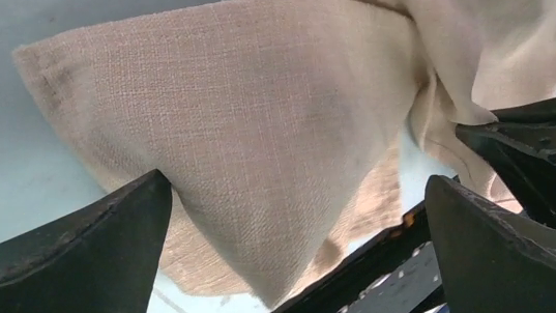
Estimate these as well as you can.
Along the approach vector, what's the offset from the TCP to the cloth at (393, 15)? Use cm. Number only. 7.6
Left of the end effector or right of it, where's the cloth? right
